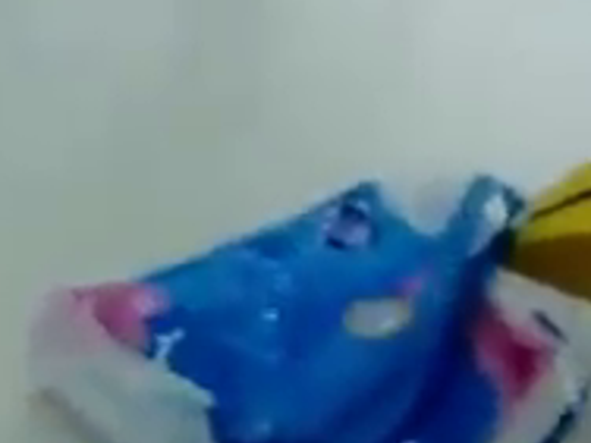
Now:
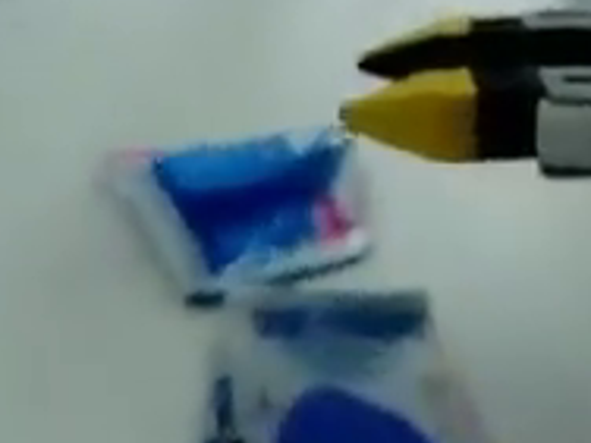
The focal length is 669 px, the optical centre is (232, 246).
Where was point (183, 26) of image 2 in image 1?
[173, 30]
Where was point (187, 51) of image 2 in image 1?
[184, 67]
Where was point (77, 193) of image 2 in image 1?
out of view
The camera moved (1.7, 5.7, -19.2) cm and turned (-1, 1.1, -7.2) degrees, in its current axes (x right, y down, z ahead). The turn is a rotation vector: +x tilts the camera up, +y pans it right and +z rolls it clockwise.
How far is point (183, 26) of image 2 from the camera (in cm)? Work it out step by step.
Same point in image 1: (173, 30)
Lens distortion: too large to triangulate
Estimated depth ≈ 55.1 cm
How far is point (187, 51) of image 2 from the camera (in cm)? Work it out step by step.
Same point in image 1: (184, 67)
Lens distortion: too large to triangulate
Estimated depth ≈ 51.2 cm
